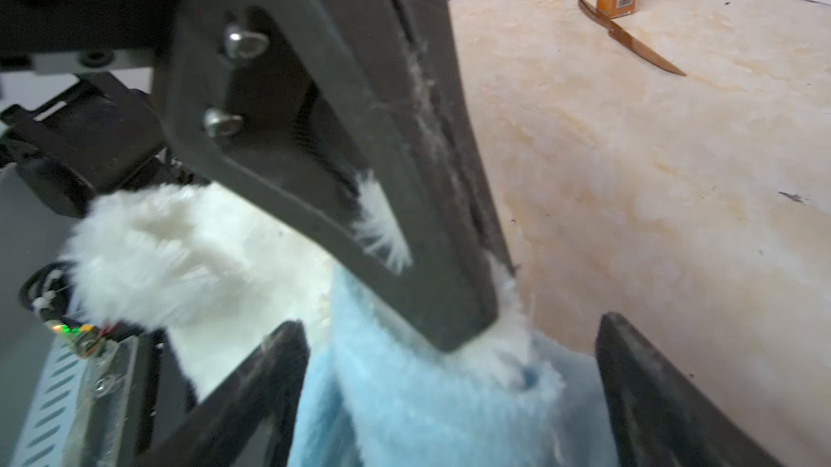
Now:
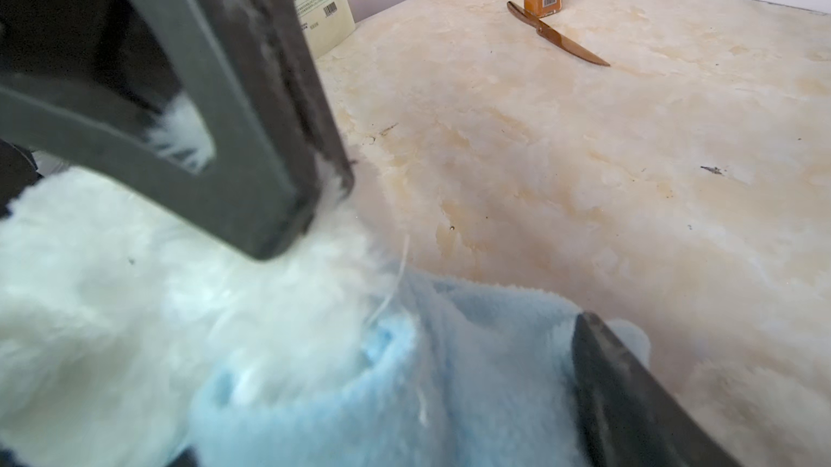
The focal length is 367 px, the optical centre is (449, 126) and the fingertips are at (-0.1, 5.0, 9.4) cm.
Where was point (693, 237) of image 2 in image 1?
[764, 262]
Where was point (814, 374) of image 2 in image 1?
out of view
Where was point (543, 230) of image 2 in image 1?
[603, 234]
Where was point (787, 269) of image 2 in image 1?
out of view
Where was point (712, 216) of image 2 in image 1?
[787, 244]
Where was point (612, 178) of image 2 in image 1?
[679, 192]
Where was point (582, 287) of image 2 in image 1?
[640, 295]
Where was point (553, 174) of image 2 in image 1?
[617, 180]
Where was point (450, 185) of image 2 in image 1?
[512, 180]
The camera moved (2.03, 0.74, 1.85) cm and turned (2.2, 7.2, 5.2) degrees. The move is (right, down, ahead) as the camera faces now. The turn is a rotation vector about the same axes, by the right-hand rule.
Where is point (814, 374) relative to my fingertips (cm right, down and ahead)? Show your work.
Same point in image 1: out of view, so can't triangulate
Depth ≈ 18.4 cm
Right of the camera ≈ 18.3 cm
Down from the camera ≈ 11.7 cm
From the fingertips = (right, down, depth) − fingertips = (18.3, 11.7, 18.4) − (-0.1, 5.0, 9.4) = (18.4, 6.7, 9.0) cm
Between the fingers? no
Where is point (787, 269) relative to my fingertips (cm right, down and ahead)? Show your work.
Same point in image 1: out of view, so can't triangulate
Depth ≈ 22.3 cm
Right of the camera ≈ 20.6 cm
Down from the camera ≈ 8.1 cm
From the fingertips = (right, down, depth) − fingertips = (20.6, 8.1, 22.3) − (-0.1, 5.0, 9.4) = (20.7, 3.1, 12.9) cm
Between the fingers? no
